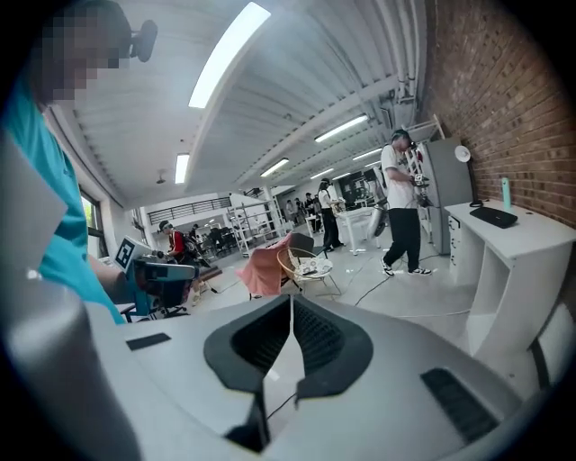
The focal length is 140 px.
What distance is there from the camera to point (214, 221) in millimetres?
5188

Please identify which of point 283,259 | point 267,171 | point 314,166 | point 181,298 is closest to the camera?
point 181,298

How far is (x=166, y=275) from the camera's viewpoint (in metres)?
0.211

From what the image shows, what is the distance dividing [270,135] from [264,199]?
2.554m

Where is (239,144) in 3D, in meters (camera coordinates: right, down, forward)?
(-1.186, -1.967, 2.731)

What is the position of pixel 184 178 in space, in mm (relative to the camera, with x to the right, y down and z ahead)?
(-2414, -1157, 2503)

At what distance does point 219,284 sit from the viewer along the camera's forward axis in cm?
289.4

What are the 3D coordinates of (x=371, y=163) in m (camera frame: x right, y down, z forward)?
(3.325, -2.791, 4.916)

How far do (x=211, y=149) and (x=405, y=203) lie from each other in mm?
3567

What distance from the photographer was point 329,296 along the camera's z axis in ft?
5.109

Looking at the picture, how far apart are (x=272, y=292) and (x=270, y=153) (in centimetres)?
357.1

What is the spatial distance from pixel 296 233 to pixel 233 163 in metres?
3.162

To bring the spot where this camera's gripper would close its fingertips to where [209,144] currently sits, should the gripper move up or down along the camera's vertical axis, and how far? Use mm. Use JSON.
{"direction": "up", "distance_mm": 1838}

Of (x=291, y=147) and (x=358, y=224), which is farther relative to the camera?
(x=291, y=147)

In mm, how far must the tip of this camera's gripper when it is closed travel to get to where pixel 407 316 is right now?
1450

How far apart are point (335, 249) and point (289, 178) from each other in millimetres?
3192

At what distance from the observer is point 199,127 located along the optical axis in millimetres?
1677

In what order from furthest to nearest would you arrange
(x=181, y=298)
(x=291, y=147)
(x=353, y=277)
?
(x=291, y=147) → (x=353, y=277) → (x=181, y=298)

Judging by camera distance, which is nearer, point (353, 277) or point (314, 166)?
point (353, 277)

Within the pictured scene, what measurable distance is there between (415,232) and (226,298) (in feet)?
9.623

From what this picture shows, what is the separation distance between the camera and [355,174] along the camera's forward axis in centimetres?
521.7

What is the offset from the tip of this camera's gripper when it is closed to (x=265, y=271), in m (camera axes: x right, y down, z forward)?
(-0.275, 0.386, 1.299)

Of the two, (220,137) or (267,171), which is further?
(267,171)

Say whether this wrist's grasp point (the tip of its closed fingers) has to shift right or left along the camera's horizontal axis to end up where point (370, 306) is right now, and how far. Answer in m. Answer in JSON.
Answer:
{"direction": "right", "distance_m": 0.806}

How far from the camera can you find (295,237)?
170.7 cm

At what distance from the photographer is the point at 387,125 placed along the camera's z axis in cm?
262.6

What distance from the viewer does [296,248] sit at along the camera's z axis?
1665mm
